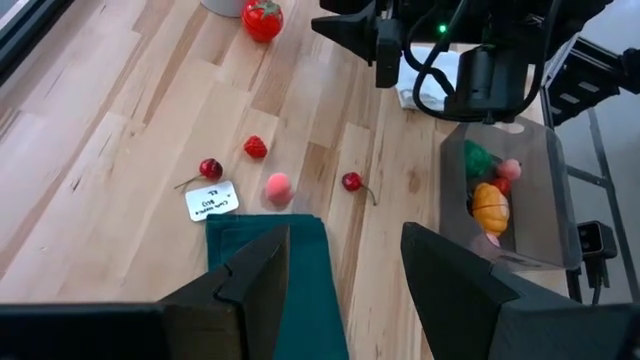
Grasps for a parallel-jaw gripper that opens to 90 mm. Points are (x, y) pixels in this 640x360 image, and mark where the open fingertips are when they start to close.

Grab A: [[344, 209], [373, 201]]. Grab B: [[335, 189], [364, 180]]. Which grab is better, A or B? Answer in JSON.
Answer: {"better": "B", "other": "misses"}

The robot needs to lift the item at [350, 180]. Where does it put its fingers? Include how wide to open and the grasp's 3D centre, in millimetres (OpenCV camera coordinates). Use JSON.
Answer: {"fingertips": [[336, 171], [362, 196]], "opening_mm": 45, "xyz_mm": [34, 1, 403]}

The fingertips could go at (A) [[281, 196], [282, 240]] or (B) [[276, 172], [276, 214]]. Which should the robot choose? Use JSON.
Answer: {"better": "B", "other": "finger_hits_object"}

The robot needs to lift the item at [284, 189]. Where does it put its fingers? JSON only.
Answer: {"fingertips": [[257, 181], [300, 203]]}

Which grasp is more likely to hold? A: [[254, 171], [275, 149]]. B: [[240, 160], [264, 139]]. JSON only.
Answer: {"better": "B", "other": "slips"}

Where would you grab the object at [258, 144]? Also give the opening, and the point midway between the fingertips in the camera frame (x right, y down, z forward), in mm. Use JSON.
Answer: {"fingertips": [[234, 146], [274, 157]], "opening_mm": 47, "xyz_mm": [-79, -37, 380]}

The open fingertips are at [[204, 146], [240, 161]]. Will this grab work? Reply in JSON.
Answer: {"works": false, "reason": "misses"}

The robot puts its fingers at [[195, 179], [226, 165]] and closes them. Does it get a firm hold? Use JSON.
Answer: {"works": true}

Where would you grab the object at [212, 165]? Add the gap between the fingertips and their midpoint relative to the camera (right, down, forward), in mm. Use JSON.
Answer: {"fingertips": [[206, 188], [216, 157]], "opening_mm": 39, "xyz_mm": [-121, -12, 355]}

